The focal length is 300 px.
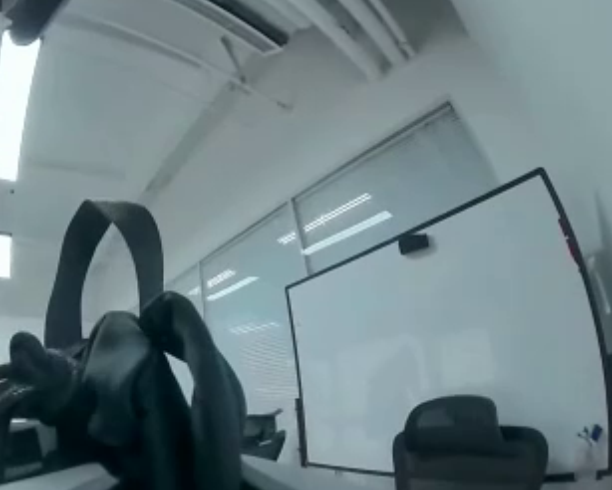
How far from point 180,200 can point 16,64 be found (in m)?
2.000

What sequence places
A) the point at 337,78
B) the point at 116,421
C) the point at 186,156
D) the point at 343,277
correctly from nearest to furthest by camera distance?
the point at 116,421 < the point at 343,277 < the point at 337,78 < the point at 186,156

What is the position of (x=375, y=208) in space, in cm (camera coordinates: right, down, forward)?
(38.8, -20.6, 181.4)

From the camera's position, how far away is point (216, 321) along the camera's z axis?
2.444 metres

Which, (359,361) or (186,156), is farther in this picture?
(186,156)

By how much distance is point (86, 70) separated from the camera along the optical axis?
65.57 inches

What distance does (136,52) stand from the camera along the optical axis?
1.752 metres

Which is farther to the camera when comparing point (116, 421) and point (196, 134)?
point (196, 134)

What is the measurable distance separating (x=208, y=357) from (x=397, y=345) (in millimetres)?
1296

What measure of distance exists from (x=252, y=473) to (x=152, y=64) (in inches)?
97.60

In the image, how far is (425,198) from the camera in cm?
166.3

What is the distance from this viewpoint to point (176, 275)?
2.832 m

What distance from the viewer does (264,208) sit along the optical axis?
2290mm

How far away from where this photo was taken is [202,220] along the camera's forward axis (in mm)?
2690

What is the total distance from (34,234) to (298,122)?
3.274 metres

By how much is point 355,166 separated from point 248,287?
3.732 feet

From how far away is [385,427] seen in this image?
1.190 m

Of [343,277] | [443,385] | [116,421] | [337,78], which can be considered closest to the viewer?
[116,421]

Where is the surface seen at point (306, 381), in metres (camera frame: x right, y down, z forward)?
(0.032, 0.676, 1.469)

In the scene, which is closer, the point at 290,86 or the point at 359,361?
the point at 359,361

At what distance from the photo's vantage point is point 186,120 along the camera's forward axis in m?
2.437

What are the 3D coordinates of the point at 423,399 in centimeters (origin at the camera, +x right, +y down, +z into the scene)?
(49.4, 56.2, 113.7)

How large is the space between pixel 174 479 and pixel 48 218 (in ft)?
12.575
